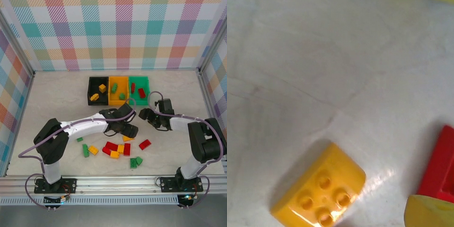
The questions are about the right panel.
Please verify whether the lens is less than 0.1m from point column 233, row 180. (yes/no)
No.
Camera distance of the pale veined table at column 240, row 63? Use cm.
About 14.9cm from the camera.
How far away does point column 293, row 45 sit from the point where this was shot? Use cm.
16.0cm.
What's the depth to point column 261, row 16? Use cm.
Somewhere near 15.4cm.
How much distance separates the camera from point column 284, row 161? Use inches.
It's about 6.2in away.
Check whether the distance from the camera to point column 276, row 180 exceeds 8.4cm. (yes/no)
Yes.
